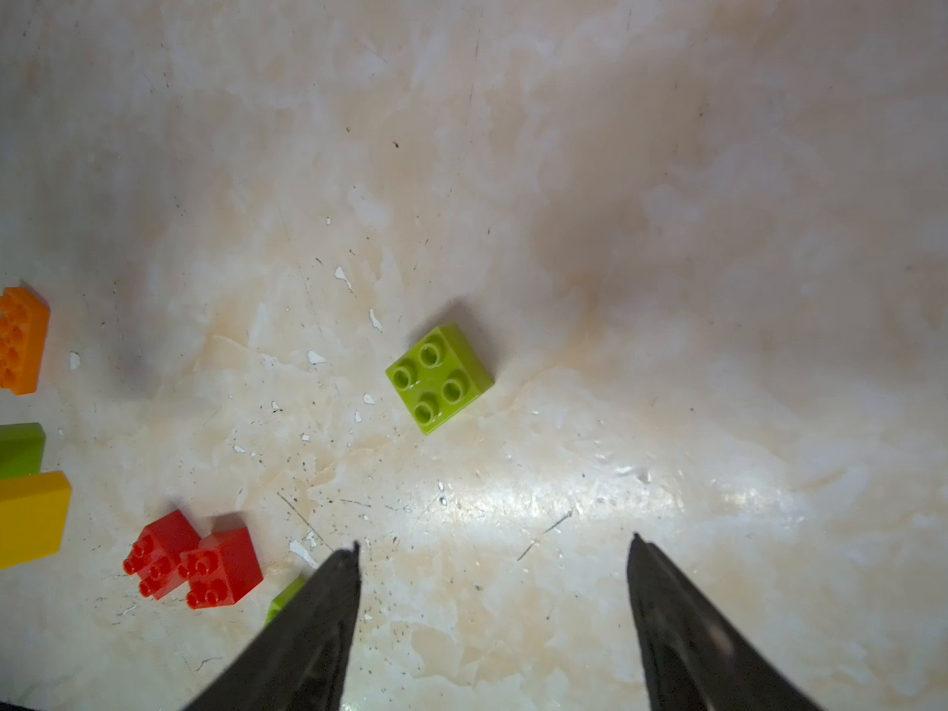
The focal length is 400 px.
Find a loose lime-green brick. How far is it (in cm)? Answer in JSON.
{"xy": [439, 378], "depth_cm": 16.3}
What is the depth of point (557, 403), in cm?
16.9
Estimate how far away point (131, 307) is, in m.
0.244
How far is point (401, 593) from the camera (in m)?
0.205
